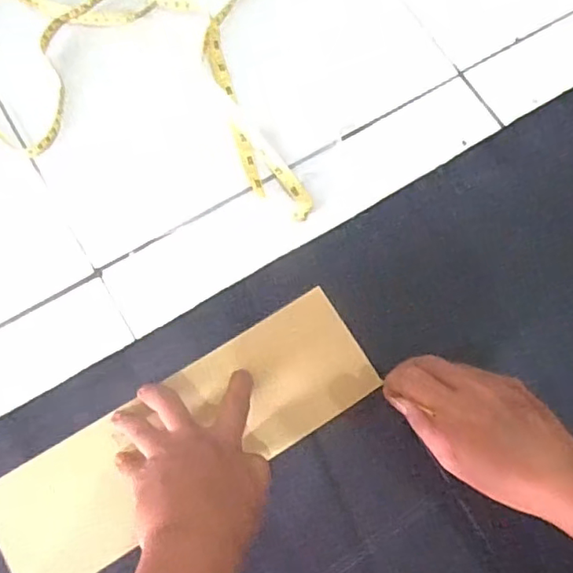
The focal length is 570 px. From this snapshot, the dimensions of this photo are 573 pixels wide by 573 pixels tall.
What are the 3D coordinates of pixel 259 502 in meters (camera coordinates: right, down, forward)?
(-0.017, 0.140, 0.363)

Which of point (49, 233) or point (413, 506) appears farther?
point (49, 233)

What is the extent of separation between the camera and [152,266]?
494mm

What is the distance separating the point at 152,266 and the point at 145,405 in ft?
0.41

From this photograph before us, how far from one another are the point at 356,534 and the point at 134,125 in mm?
405

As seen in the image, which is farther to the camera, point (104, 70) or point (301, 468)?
point (104, 70)

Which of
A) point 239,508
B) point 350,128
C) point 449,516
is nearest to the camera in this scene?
point 239,508

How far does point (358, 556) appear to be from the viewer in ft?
1.43

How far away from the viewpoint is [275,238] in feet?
1.64

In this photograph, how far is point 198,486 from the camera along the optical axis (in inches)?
14.00

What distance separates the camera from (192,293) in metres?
0.49

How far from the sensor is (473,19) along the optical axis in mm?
582

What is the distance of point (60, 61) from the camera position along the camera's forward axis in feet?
1.73

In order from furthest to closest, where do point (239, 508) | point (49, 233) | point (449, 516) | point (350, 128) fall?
1. point (350, 128)
2. point (49, 233)
3. point (449, 516)
4. point (239, 508)

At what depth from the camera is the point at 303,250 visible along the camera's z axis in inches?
19.64

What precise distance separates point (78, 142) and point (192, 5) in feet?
0.56

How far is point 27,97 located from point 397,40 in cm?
35.8

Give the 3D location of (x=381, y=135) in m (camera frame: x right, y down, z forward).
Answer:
(0.089, -0.141, 0.537)

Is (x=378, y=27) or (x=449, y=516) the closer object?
(x=449, y=516)

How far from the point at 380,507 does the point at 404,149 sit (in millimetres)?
316

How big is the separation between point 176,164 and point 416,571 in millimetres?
397

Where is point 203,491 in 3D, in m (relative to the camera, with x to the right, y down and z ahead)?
(-0.053, 0.130, 0.354)

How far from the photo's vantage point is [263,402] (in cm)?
46.4
